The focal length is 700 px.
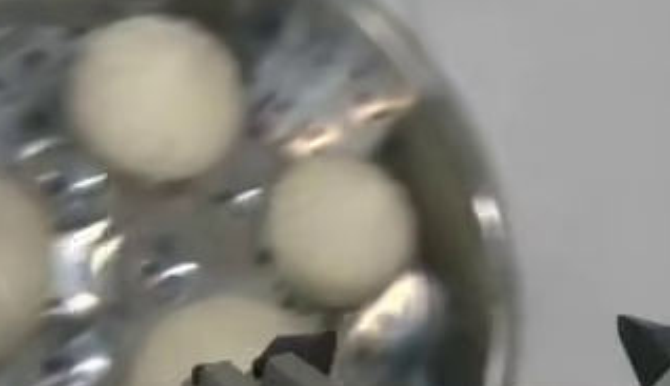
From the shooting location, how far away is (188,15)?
0.370 metres

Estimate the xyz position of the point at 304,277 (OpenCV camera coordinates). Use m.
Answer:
(-0.013, 0.040, 0.342)

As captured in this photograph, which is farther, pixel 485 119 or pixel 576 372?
pixel 485 119

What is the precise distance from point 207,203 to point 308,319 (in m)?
0.075

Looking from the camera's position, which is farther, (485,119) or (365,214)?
(485,119)

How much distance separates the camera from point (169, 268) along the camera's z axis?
1.071 feet

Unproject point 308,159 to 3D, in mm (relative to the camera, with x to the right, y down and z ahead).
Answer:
(-12, -17, 358)

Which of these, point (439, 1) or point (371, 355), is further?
point (439, 1)

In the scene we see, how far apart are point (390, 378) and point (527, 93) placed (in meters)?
0.318

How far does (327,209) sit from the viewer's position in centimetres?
34.1

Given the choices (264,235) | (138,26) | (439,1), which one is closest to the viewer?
(138,26)

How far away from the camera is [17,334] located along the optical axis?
0.270 metres

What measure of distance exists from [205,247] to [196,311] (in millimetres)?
47

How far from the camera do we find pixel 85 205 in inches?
12.66

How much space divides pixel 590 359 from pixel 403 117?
25.0 cm

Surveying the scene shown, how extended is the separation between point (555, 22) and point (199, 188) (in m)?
0.348

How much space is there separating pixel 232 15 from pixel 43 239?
0.151 metres

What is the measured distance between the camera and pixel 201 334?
11.23 inches

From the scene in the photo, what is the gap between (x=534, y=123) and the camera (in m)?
0.565

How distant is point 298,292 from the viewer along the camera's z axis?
0.346 meters

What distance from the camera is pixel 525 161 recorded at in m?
0.571

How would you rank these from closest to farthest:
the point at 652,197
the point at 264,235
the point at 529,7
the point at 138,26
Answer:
the point at 138,26 < the point at 264,235 < the point at 652,197 < the point at 529,7

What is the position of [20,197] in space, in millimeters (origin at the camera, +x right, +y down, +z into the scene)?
(-116, 1, 281)
